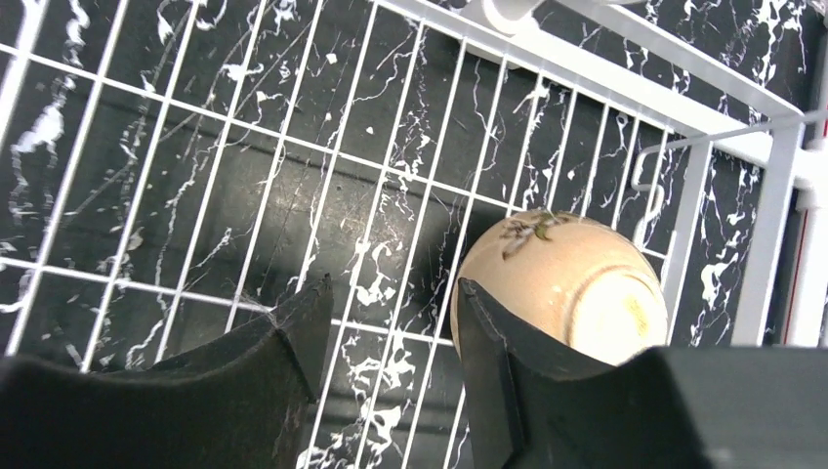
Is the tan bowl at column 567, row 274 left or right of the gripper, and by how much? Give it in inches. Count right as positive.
+3

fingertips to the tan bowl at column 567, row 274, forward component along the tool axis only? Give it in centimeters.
3

